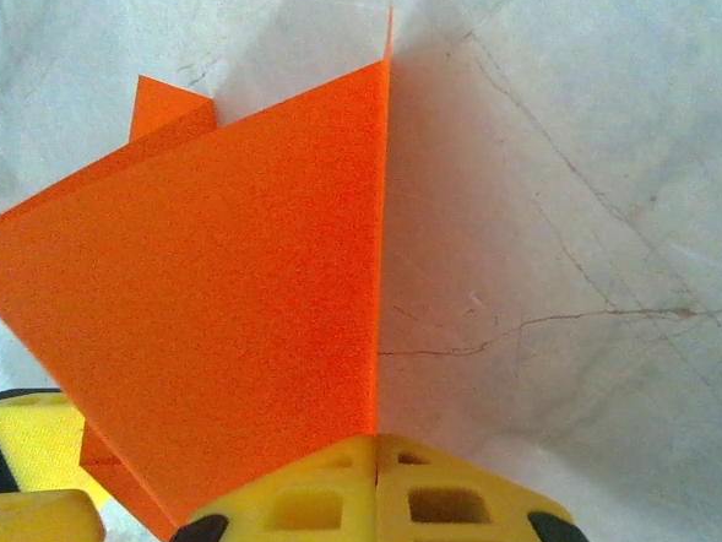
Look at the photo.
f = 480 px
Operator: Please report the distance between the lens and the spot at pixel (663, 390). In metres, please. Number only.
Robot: 0.078
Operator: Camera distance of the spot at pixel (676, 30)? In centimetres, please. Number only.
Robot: 6.7
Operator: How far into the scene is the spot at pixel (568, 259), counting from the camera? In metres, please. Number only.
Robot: 0.083
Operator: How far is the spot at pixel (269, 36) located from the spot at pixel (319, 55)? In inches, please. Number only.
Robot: 0.6
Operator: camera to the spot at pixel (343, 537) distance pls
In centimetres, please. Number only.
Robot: 5.8
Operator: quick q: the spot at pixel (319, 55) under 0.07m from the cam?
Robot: No.
